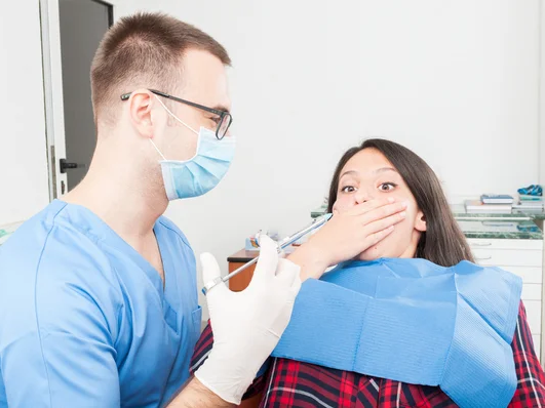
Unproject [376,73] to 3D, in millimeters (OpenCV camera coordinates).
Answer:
(680, -858, 3725)

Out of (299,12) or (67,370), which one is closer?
(67,370)

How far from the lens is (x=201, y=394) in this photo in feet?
3.19

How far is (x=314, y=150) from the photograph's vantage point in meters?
3.86

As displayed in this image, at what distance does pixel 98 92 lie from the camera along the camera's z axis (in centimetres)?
127

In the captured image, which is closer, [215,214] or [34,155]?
[34,155]

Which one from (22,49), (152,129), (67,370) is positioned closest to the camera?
(67,370)

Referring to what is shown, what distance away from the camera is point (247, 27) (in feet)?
12.9

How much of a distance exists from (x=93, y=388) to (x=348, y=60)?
3.18 metres

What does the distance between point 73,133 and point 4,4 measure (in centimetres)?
89

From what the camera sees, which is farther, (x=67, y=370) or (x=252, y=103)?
(x=252, y=103)

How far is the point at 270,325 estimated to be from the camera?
1.00 m

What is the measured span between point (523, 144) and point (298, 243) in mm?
1544

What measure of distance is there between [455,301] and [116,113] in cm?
83

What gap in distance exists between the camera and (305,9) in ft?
12.5

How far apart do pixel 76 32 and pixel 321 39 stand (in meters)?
1.59

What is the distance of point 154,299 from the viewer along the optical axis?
1.21m

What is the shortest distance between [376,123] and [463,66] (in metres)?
0.64

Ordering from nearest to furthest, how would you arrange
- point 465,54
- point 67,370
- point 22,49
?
point 67,370
point 22,49
point 465,54

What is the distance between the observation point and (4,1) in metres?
2.82

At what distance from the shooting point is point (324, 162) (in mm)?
3850

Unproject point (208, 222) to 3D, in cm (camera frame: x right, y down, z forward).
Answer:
(-46, 14, 407)

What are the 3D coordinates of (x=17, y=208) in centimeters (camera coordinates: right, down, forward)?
(-133, 2, 294)
